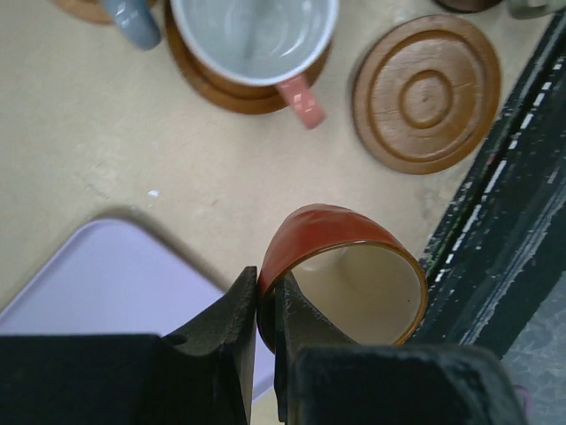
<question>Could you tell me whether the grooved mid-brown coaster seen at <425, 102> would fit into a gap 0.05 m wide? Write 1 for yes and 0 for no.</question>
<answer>0</answer>
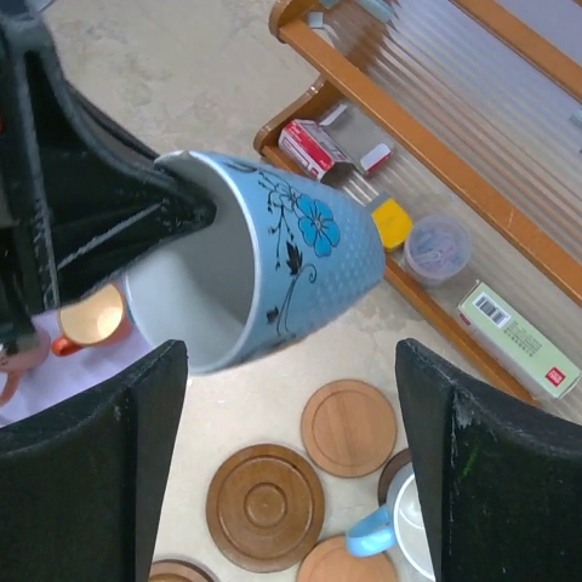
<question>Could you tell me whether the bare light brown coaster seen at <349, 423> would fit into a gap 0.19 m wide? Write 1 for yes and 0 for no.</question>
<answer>1</answer>
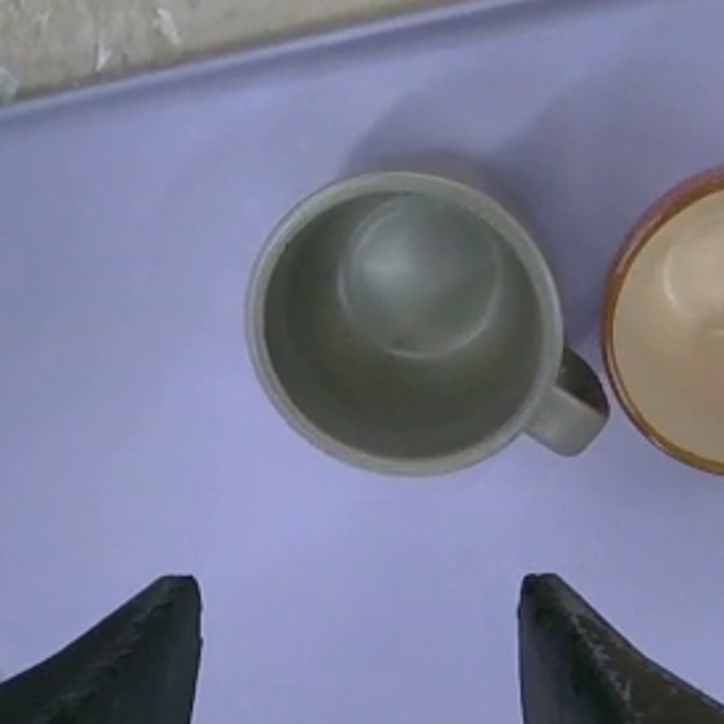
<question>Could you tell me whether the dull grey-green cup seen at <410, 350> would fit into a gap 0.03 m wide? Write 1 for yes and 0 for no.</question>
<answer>0</answer>
